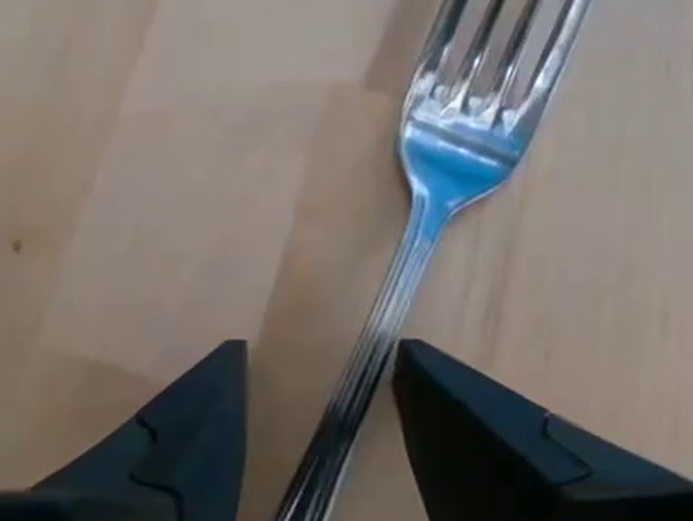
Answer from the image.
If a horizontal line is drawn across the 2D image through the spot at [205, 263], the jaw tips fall below it.
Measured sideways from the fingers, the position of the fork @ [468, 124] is 0.03 m right.
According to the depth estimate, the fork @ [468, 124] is 0.12 m from the camera.
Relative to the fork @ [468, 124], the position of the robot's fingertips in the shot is lower.
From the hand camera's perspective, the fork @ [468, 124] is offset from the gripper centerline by 0.04 m up.
